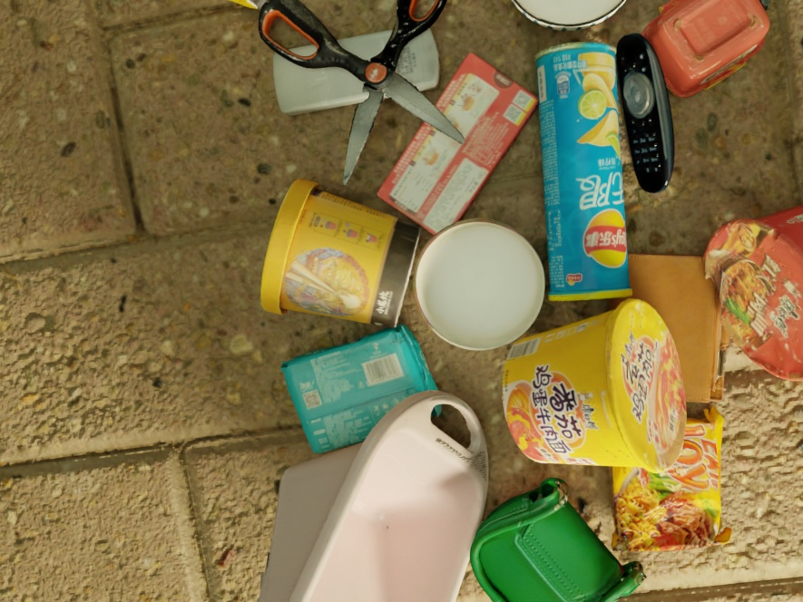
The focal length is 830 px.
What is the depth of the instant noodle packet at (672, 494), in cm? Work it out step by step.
Edge pixels: (708, 406), (708, 546)
Real size ≈ 12.5 cm
Apparent size = 546 - 406 = 140 px
Distance = focal length × real size / apparent size = 830 × 12.5 / 140 = 74.1 cm
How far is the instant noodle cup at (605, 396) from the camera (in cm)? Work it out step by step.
Edge pixels: (501, 390), (685, 390)
Real size ≈ 15.1 cm
Apparent size = 685 - 501 = 184 px
Distance = focal length × real size / apparent size = 830 × 15.1 / 184 = 68.1 cm
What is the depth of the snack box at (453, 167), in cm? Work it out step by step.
Edge pixels: (504, 75), (408, 217)
Real size ≈ 15.4 cm
Apparent size = √((504 - 408)² + (217 - 75)²) = 171 px
Distance = focal length × real size / apparent size = 830 × 15.4 / 171 = 74.7 cm
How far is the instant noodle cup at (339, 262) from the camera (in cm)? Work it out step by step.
Edge pixels: (269, 240), (409, 278)
Real size ≈ 12.6 cm
Apparent size = √((409 - 269)² + (278 - 240)²) = 145 px
Distance = focal length × real size / apparent size = 830 × 12.6 / 145 = 72.1 cm
